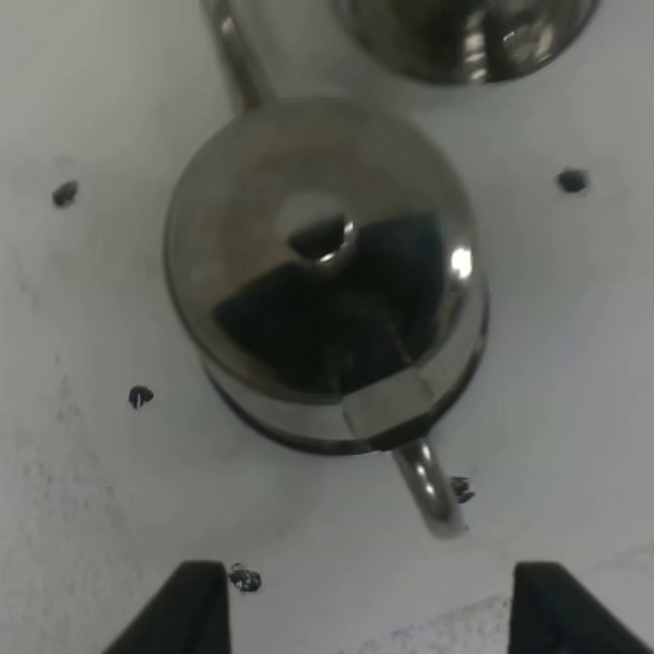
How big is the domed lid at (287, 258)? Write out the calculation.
True size ~ 7.4 cm
Endpoints: (178, 309), (458, 180)
Size in pixels = sqrt((458 - 178)**2 + (309 - 180)**2) = 308 px
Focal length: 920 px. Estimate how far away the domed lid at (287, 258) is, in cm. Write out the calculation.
Distance from the camera = focal length * true size / size in pixels = 920 * 7.4 / 308 = 22.1 cm
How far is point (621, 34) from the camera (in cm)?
30.9
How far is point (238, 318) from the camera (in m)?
0.22
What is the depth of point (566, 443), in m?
0.30
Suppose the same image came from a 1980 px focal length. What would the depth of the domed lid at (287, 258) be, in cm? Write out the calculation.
Distance from the camera = focal length * true size / size in pixels = 1980 * 7.4 / 308 = 47.6 cm
